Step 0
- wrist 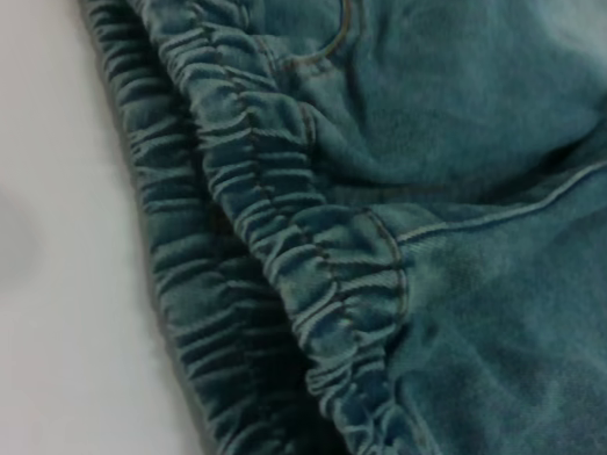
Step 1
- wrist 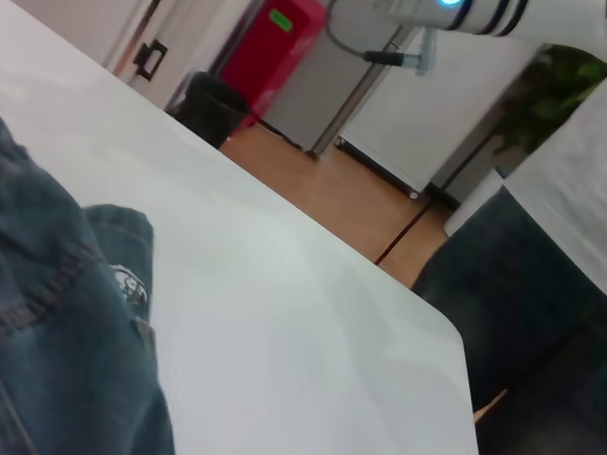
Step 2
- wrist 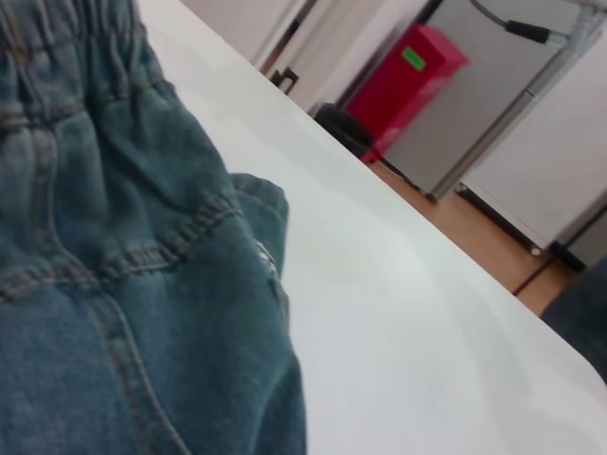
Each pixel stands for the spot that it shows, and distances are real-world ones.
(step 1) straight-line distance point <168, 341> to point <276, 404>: 3.1 inches
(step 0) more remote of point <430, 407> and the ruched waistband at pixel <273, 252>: Point <430, 407>
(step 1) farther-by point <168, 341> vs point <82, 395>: 4.6 inches
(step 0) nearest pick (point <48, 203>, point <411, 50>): Point <48, 203>
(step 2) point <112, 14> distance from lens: 12.1 inches
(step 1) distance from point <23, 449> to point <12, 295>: 3.1 inches
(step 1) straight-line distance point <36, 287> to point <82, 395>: 2.5 inches
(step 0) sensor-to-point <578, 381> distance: 10.7 inches
